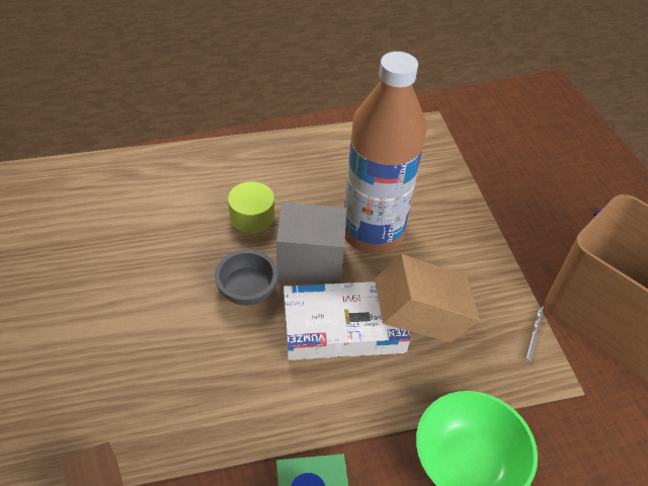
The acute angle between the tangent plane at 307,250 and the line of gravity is 0 deg.
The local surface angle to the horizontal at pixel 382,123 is 64 deg.
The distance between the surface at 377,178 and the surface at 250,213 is 5.5 in.
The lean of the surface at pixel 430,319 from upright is 0 deg.
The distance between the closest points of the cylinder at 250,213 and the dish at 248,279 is 1.5 in.
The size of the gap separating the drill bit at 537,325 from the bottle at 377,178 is 5.8 in.
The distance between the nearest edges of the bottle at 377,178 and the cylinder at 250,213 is 2.8 in.
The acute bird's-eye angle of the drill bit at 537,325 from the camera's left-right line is 67 deg.
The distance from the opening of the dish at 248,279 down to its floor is 0.6 in.
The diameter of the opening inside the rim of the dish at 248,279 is 2.0 in.
